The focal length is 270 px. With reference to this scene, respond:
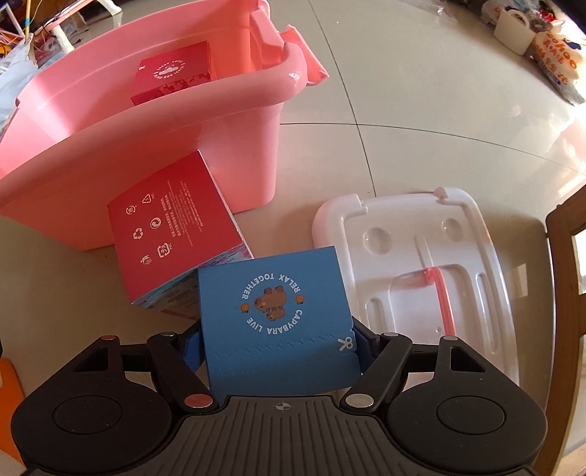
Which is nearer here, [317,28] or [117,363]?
[117,363]

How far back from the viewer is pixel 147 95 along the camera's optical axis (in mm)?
178

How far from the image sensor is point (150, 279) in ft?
0.418

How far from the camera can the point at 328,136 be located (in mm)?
291

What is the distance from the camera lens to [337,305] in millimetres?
110

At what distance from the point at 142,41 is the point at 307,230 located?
0.855 feet

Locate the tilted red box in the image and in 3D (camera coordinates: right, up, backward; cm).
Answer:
[171, 234], at (-5.5, 1.1, -13.3)

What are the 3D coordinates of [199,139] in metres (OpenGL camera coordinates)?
(-0.045, 0.066, -0.140)

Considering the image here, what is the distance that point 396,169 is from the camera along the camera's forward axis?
0.900ft

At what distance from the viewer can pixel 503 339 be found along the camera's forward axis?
192 millimetres

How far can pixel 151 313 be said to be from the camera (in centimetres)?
23.0

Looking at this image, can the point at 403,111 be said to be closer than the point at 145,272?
No

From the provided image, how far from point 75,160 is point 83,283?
0.187 meters

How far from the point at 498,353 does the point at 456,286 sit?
86 mm

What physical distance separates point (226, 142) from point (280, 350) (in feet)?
0.393

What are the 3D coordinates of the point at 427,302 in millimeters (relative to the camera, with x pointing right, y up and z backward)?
(130, -41, -212)

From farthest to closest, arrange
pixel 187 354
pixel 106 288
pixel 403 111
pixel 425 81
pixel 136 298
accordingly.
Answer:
1. pixel 425 81
2. pixel 403 111
3. pixel 106 288
4. pixel 136 298
5. pixel 187 354

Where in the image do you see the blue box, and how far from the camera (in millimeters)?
[276,315], 109 millimeters

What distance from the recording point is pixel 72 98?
204 mm
